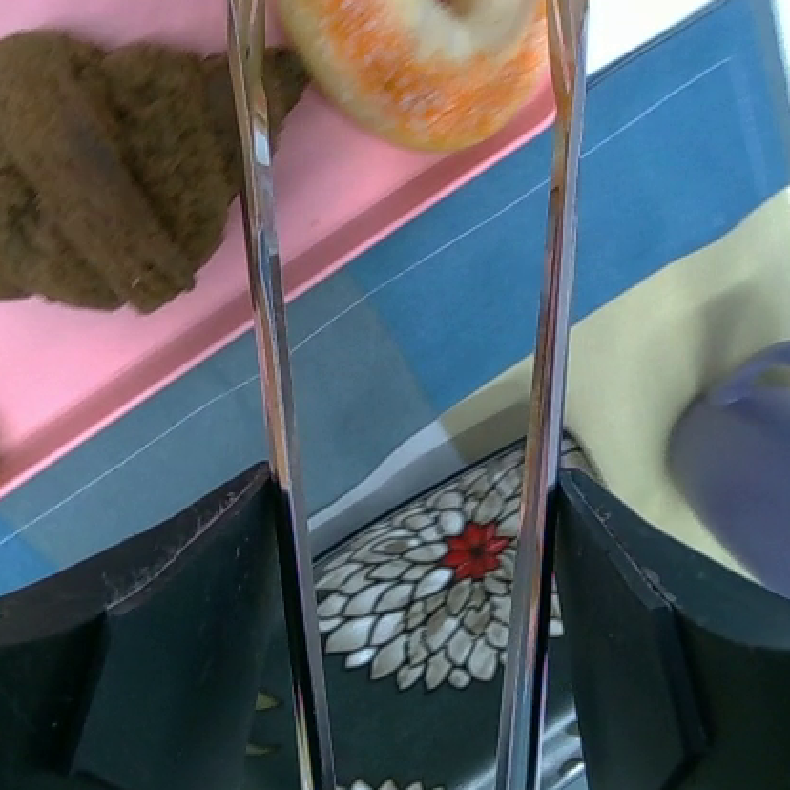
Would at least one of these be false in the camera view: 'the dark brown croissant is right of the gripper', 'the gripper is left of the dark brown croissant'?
yes

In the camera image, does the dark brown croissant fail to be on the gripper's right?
yes

